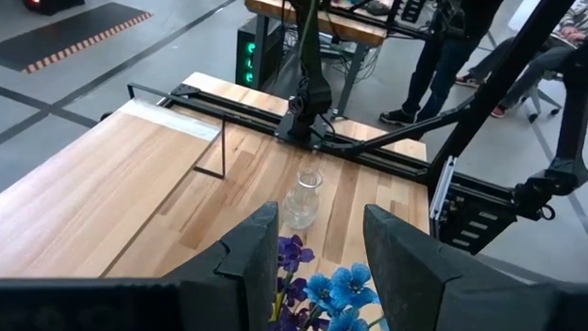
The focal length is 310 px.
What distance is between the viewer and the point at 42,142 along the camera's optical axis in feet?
5.683

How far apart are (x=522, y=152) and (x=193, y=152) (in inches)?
114.84

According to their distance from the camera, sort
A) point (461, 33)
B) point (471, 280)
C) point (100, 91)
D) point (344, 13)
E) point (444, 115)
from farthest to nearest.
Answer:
point (100, 91), point (344, 13), point (461, 33), point (444, 115), point (471, 280)

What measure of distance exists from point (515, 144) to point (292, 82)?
201.0 centimetres

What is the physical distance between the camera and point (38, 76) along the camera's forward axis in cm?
211.8

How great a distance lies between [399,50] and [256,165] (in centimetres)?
331.5

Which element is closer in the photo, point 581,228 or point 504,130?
point 581,228

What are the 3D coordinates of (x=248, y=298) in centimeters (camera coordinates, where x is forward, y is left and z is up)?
(6.5, 1.0, -2.8)

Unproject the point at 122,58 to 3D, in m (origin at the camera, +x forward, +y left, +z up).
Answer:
(2.454, 1.380, 0.857)

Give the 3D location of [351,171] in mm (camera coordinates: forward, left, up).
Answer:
(785, -148, -15)

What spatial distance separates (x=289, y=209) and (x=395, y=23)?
1443 millimetres

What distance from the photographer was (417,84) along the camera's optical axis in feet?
7.365

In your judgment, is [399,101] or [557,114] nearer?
[399,101]

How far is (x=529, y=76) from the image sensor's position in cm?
268.8

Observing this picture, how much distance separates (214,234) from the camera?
23.39 inches

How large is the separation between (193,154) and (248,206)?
18.0cm

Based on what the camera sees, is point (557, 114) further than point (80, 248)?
Yes

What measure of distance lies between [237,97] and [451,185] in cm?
64.8

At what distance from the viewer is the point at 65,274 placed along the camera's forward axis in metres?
0.356

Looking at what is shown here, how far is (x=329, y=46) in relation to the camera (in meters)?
2.691

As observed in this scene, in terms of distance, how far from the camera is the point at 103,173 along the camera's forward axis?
0.470 metres

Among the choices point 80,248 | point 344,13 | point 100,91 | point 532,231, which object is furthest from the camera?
point 100,91

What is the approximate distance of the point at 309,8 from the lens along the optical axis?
65.4 cm
